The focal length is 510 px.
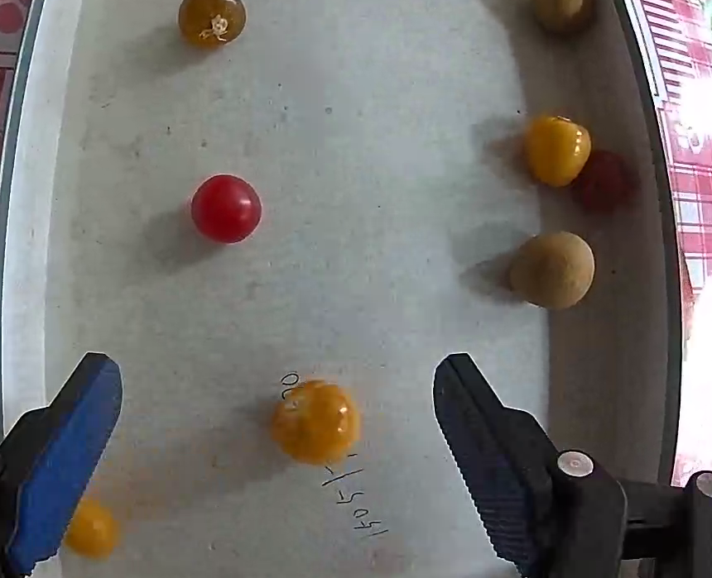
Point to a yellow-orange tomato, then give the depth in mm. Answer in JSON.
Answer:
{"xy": [555, 150], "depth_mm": 156}

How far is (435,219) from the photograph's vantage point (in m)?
0.17

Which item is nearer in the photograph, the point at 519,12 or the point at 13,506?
the point at 13,506

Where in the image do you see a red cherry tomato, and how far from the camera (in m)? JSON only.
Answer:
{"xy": [224, 208], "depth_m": 0.141}

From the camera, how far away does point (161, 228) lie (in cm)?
15.5

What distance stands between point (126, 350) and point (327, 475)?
0.249ft

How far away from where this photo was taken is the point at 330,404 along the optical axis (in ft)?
0.46

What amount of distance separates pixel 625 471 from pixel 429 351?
0.303 ft

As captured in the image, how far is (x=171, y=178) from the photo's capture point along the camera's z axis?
157 millimetres

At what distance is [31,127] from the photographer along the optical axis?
0.13 meters

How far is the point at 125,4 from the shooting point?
0.16 metres

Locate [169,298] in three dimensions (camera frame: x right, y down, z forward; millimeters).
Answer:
(-59, 4, 154)

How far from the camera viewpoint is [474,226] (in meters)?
0.17

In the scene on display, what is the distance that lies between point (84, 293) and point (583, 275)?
16.1 cm

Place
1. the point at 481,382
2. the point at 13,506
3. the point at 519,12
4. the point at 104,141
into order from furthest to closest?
the point at 519,12 → the point at 104,141 → the point at 481,382 → the point at 13,506

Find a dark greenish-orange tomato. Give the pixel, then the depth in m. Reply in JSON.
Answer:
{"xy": [212, 14], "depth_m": 0.142}

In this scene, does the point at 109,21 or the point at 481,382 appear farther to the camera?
the point at 109,21

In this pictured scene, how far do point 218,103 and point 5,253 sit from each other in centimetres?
8.6

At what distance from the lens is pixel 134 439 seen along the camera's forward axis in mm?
150

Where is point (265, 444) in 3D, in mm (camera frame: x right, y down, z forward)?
(-27, 50, 156)
